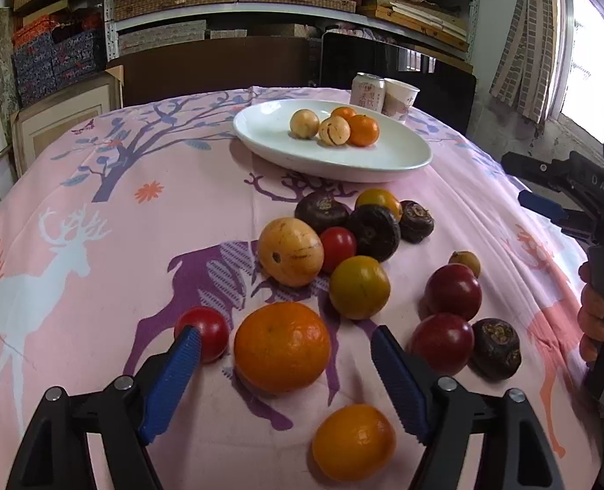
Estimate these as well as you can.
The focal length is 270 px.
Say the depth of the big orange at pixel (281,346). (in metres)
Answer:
Estimated at 0.108 m.
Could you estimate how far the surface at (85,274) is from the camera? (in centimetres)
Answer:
Its depth is about 15.5 cm.
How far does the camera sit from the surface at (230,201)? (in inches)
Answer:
The camera is 9.1 in from the surface at (230,201).
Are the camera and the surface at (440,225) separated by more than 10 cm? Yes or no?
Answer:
yes
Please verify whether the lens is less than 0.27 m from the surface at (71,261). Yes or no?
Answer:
yes
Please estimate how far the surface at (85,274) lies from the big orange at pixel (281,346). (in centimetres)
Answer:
I'd say 16.6 cm.
